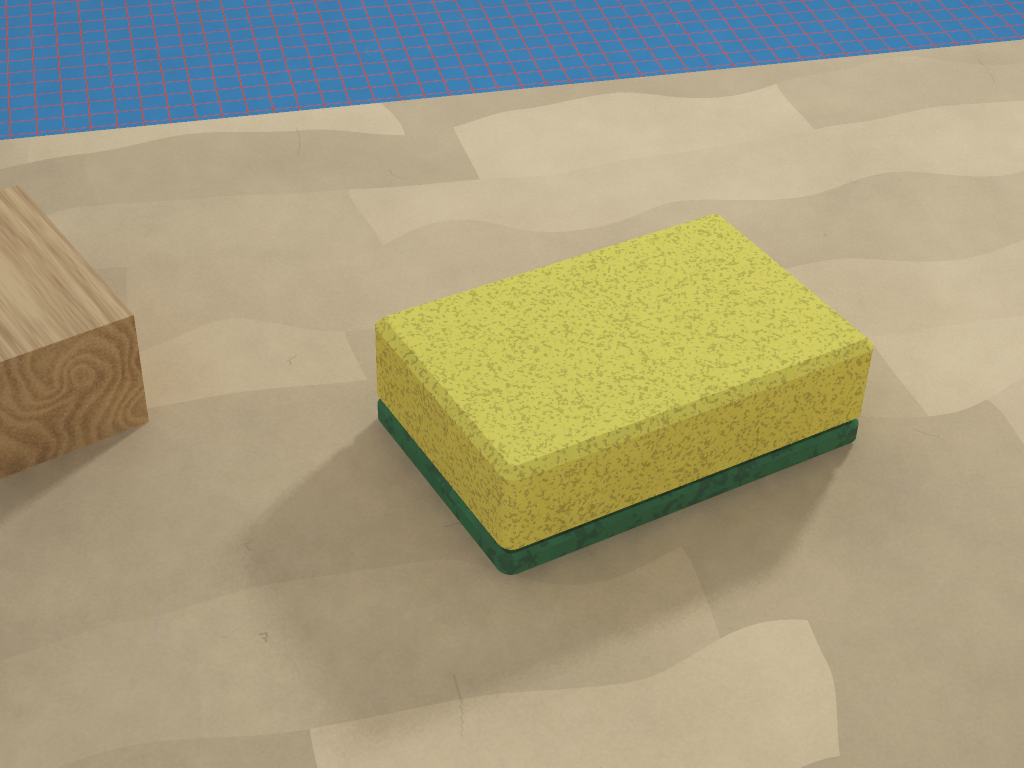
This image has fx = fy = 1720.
(1) How far does the camera sit from pixel [798, 415]? A rough figure will do. Answer in a sentence.
Solution: That's 37 centimetres.
(2) Which is closer to where the photo was taken from, pixel [932, 765] or pixel [425, 339]? Tell me briefly.
Solution: pixel [932, 765]
(3) Guess how far the sponge @ [616, 388] is from the lens. A rough figure will do. Answer in a sentence.
Solution: The camera is 35 centimetres from the sponge @ [616, 388].
(4) How far does the camera sit from pixel [836, 326]? A rough figure will do. Answer in a sentence.
Solution: I'd estimate 37 centimetres.
